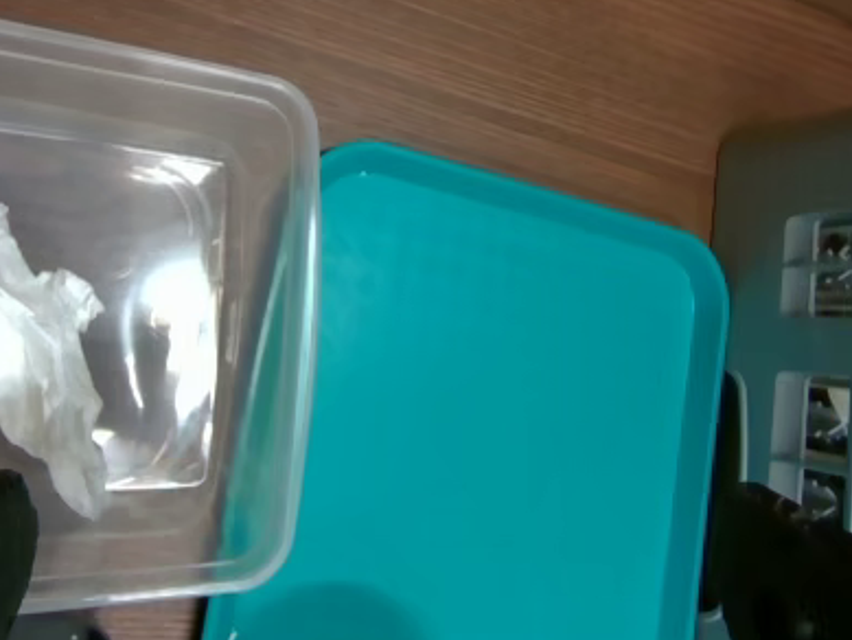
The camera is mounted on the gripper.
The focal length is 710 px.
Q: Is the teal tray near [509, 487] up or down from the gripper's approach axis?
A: It's down in the gripper's frame.
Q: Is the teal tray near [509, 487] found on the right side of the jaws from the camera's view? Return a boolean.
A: true
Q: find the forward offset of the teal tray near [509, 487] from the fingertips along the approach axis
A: Something like 238 millimeters.
